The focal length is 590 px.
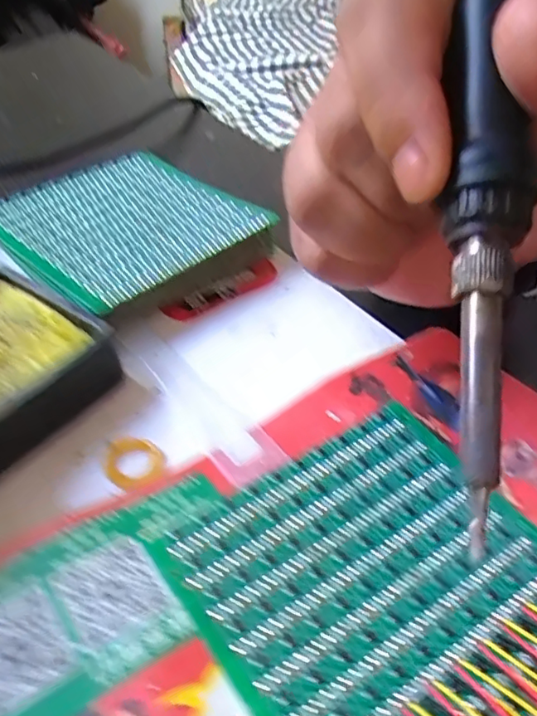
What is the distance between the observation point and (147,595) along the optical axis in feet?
0.49

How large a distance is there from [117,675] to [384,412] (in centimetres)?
11.2

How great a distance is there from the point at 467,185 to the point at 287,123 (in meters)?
0.77

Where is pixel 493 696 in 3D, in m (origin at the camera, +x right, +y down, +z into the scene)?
(0.052, 0.079, 0.134)

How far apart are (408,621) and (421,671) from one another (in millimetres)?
12

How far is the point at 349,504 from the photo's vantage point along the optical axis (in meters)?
0.17

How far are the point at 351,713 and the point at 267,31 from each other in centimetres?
124.4

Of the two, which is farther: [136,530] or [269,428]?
[269,428]

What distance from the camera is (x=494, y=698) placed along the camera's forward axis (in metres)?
0.13

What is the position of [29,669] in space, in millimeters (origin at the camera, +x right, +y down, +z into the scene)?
(-57, 74, 134)

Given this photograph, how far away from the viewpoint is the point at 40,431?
0.626 ft

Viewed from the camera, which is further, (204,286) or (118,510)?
(204,286)

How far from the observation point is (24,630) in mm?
139

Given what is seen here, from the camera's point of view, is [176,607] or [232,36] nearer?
[176,607]

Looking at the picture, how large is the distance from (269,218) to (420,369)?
95mm

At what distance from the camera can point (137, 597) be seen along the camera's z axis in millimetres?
147

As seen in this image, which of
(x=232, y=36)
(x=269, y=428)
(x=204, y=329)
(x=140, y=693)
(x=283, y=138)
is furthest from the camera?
(x=232, y=36)

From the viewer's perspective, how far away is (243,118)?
0.86 metres

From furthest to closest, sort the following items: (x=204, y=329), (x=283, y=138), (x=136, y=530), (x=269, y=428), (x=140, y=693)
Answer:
(x=283, y=138)
(x=204, y=329)
(x=269, y=428)
(x=136, y=530)
(x=140, y=693)

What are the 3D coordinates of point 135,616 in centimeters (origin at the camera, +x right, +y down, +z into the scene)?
(-3.4, 6.6, 14.3)

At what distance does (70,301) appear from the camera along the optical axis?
8.57 inches

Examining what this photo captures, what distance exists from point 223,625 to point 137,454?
0.221 ft

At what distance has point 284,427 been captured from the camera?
0.20 meters
